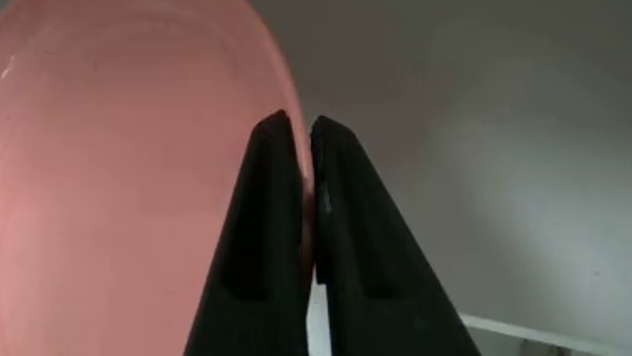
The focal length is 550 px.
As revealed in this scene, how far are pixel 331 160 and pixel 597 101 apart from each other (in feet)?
0.493

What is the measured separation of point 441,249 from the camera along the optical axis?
0.201 m

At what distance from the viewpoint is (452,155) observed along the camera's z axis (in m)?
0.213

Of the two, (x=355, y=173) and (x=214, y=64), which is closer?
(x=355, y=173)

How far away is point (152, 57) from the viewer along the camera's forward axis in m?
0.150

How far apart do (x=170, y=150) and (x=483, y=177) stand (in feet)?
0.387

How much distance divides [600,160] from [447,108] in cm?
5.6

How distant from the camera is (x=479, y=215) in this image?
0.670ft

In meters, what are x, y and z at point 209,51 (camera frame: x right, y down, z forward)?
(-0.028, -0.033, 0.141)

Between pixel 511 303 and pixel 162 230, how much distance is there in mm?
119

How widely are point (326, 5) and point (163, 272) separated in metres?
0.150

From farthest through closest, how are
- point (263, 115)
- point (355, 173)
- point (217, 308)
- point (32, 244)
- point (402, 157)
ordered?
1. point (402, 157)
2. point (32, 244)
3. point (263, 115)
4. point (355, 173)
5. point (217, 308)

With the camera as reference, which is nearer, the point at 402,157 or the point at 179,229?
the point at 179,229

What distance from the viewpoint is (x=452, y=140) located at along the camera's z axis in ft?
0.706

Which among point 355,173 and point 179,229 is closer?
point 355,173

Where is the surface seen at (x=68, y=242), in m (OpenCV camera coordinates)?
(-0.077, 0.020, 0.164)

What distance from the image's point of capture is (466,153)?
0.213m

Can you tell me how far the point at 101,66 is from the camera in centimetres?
15.8

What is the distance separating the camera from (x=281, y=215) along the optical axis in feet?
0.304

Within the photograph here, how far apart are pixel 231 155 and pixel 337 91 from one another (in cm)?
10.0

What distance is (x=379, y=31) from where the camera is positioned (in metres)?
0.237

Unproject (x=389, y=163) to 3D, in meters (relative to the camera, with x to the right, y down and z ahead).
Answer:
(0.027, -0.006, 0.215)

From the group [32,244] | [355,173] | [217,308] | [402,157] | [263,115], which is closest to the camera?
[217,308]
